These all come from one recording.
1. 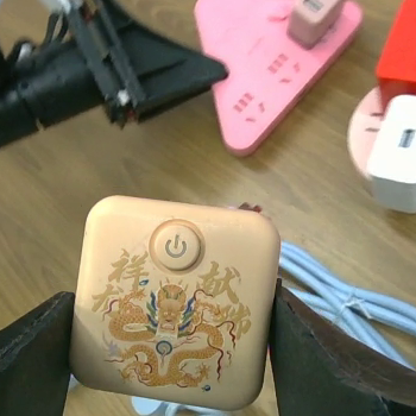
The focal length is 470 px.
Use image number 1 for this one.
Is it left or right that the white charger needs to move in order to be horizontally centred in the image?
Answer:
left
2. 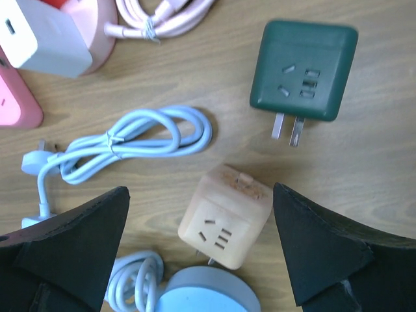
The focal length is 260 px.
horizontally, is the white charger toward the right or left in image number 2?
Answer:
left
